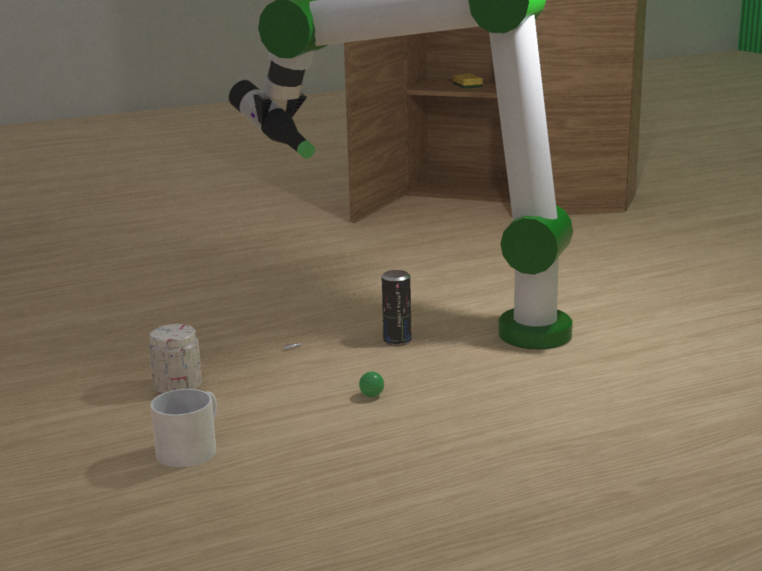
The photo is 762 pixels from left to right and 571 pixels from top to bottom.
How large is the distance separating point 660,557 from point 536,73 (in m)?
0.878

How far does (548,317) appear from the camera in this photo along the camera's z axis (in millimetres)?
2006

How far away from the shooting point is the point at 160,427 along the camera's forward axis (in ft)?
5.257

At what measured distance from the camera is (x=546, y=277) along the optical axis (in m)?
1.976

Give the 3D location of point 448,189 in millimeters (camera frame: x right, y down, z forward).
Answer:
(187, -265, 3025)

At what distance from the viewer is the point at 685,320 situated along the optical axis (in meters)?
2.110

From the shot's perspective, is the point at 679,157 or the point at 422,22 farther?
the point at 679,157

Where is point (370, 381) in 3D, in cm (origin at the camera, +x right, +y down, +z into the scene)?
(-1.7, 15.9, 179.9)

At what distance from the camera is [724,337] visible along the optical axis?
6.635 feet

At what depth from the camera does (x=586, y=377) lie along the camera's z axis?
1875 millimetres

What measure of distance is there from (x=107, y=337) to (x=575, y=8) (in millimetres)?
1363

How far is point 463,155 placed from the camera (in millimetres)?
3111

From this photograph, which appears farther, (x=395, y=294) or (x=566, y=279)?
(x=566, y=279)

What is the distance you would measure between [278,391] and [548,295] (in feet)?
1.717

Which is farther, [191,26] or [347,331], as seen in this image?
[191,26]

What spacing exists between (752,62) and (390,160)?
287.2cm

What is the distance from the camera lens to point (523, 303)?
200.2 centimetres
